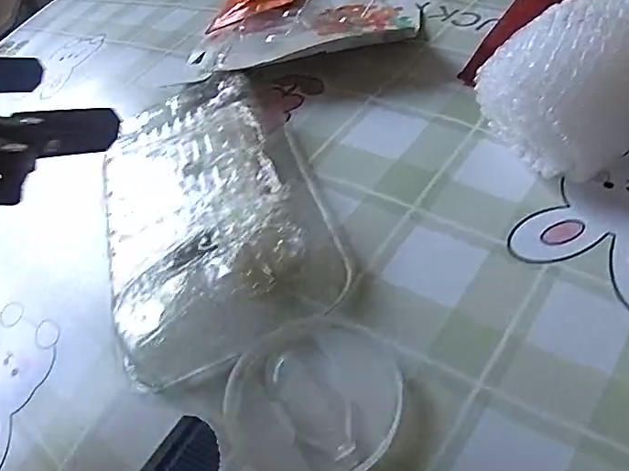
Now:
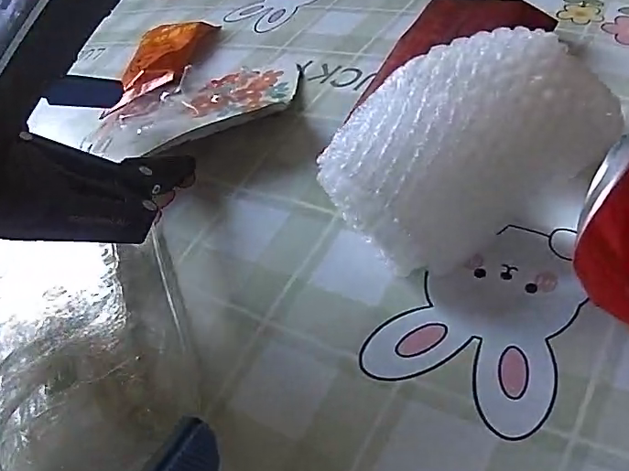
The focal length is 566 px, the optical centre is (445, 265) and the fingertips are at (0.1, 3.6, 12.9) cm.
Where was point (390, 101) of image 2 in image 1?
[549, 29]
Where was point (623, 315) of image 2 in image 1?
out of view
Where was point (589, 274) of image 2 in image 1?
out of view
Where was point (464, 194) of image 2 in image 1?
[608, 115]
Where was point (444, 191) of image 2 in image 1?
[593, 110]
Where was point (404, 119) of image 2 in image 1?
[563, 45]
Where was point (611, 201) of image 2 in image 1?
out of view
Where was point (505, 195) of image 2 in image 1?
out of view
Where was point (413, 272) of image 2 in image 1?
[552, 177]
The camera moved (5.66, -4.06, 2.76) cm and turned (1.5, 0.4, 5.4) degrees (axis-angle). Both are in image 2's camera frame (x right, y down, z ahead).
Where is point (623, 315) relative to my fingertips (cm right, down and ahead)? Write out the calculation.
In image 1: out of view, so can't triangulate
Estimated depth ≈ 18.2 cm
Right of the camera ≈ 6.0 cm
Down from the camera ≈ 1.7 cm
From the fingertips = (right, down, depth) − fingertips = (6.0, 1.7, 18.2) − (0.1, 3.6, 12.9) = (5.9, -1.9, 5.3) cm
Between the fingers? no
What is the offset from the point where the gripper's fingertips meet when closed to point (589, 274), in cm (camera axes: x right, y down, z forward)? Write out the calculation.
In image 1: out of view, so can't triangulate
Estimated depth ≈ 18.9 cm
Right of the camera = (x − centre x) × depth / focal length = (589 − 445) × 18.9 / 566 = 4.8 cm
Down from the camera = (y − centre y) × depth / focal length = (274 − 265) × 18.9 / 566 = 0.3 cm
From the fingertips = (right, down, depth) − fingertips = (4.8, 0.3, 18.9) − (0.1, 3.6, 12.9) = (4.7, -3.3, 6.0) cm
Between the fingers? no
